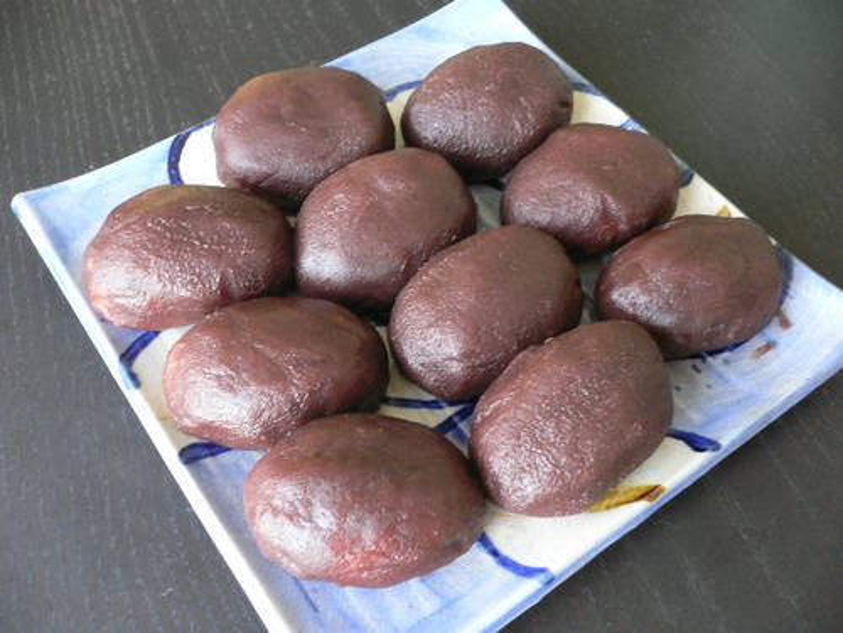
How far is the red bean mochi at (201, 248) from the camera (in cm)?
28.0
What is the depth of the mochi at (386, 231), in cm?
28.6
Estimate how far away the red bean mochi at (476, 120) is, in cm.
31.5
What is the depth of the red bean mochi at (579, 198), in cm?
29.8
